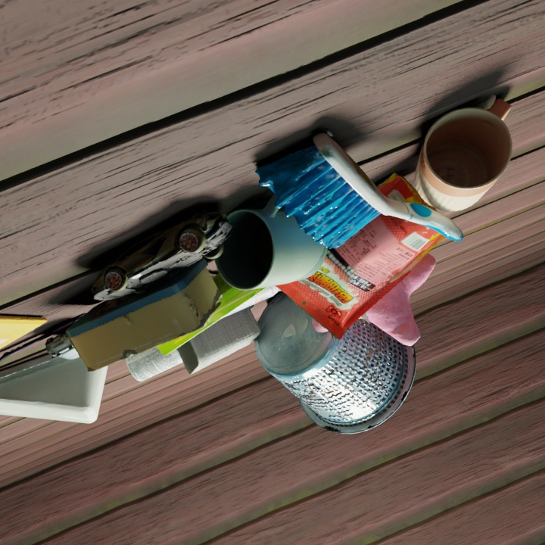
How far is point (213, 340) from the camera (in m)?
1.033
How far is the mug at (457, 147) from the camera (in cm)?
72.7
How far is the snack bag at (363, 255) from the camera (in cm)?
86.4
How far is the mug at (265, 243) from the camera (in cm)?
73.7
